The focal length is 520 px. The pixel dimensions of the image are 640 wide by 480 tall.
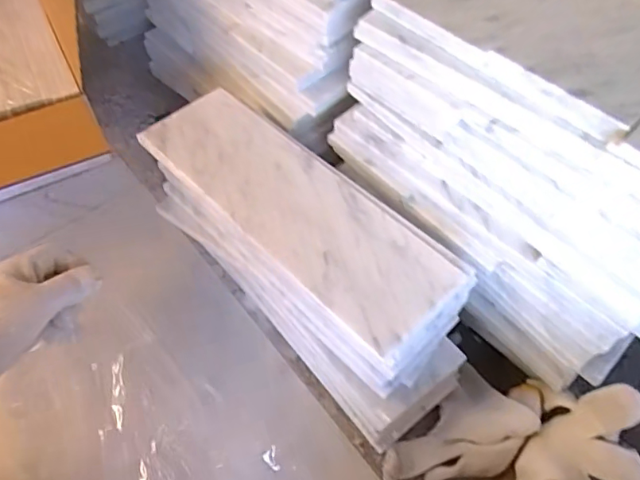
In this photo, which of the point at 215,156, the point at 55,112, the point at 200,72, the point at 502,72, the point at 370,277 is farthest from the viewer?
the point at 200,72

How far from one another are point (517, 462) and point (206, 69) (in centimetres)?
53.6

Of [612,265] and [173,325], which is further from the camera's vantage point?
[173,325]

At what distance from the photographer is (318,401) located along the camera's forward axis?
0.513 m

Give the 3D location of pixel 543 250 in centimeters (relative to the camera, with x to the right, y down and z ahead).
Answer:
(17.6, 0.9, 42.4)

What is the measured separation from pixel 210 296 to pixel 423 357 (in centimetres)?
23.1

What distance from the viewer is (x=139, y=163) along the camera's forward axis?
0.658 m

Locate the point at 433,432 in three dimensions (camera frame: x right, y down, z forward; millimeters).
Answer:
(104, 178, 488)

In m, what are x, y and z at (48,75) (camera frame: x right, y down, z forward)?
(-0.309, -0.188, 0.573)

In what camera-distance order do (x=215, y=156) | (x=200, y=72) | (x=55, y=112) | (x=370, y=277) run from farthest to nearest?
(x=200, y=72)
(x=55, y=112)
(x=215, y=156)
(x=370, y=277)

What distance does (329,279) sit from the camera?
1.318ft

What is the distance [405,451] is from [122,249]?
14.53 inches

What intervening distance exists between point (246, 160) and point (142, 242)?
0.206 metres

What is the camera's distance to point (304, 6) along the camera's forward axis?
1.497 ft

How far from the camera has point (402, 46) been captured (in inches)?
15.91

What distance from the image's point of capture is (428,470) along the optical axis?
0.464 meters

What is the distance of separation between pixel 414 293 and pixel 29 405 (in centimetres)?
32.2

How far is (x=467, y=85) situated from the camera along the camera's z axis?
15.14 inches

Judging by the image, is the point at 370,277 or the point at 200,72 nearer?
the point at 370,277

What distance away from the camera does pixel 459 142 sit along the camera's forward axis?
0.421m

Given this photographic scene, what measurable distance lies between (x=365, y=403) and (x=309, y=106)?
0.956 feet

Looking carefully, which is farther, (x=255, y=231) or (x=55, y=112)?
(x=55, y=112)

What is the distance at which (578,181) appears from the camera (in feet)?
1.224
